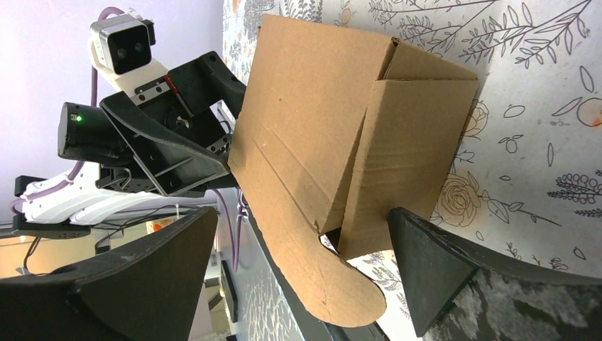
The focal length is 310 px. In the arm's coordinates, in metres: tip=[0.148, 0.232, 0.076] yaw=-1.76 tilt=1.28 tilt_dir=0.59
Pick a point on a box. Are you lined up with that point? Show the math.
Box: pixel (356, 106)
Going straight down, the gripper lands at: (315, 210)
Offset right in the image ≈ 0.021 m
Offset up in the image ≈ 0.049 m
Image right, in the arm's axes = (cos(yaw), sin(yaw)) = (cos(-1.76), sin(-1.76)) = (-0.188, -0.982)
Image up, in the arm's axes = (-sin(yaw), cos(yaw)) = (0.982, -0.188)
Move = offset right × image right + offset up × image up = 0.021 × (-0.188, -0.982) + 0.049 × (0.982, -0.188) = (0.044, -0.030) m
Target = tip + move = (0.148, 0.232) + (0.044, -0.030) = (0.192, 0.202) m
Length of the move = √(0.044² + (-0.030)²) = 0.053 m
Lined up (within 0.02 m)? 0.053 ≥ 0.02, so no
